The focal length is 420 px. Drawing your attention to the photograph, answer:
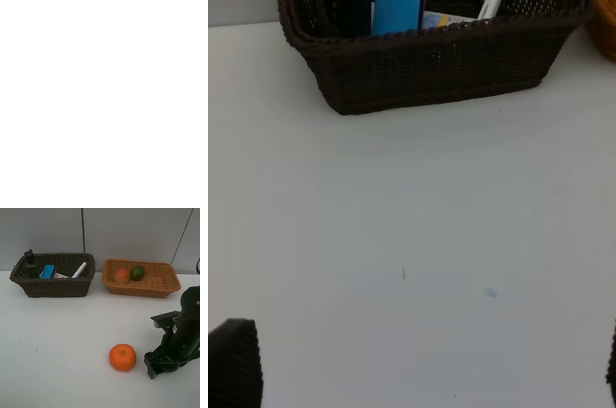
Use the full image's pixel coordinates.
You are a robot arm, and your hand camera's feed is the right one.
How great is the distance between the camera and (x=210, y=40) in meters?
0.556

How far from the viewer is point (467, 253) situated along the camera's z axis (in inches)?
15.25

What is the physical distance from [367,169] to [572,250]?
0.216 meters

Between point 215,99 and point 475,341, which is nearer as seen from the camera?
point 475,341

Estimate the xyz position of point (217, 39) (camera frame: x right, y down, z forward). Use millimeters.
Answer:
(-259, -220, 558)

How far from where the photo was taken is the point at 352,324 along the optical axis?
1.150 ft

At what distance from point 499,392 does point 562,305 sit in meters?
0.091

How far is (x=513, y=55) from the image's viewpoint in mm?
458

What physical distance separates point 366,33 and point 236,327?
1.546ft

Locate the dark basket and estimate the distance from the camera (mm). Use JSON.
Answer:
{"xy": [433, 69], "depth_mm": 449}

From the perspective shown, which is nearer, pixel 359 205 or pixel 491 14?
pixel 359 205

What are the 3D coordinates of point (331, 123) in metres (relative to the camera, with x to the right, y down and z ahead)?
(-0.092, -0.092, 0.475)

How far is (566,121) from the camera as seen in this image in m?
0.481

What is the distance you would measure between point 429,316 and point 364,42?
26.1 centimetres

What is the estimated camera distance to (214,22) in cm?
57.9

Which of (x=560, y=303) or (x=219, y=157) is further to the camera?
(x=219, y=157)

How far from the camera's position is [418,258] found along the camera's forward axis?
0.384 m

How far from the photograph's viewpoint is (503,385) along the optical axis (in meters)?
0.327
